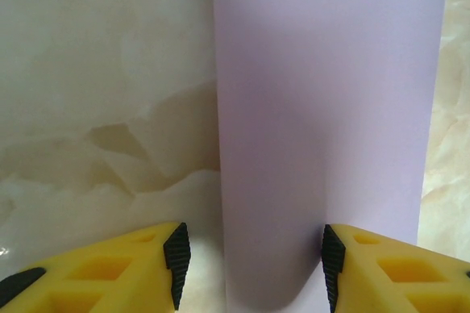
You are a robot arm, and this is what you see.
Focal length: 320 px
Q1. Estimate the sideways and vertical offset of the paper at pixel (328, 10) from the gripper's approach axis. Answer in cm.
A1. Right 2.2 centimetres; up 6.0 centimetres

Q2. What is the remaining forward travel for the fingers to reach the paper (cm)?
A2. About 3.2 centimetres

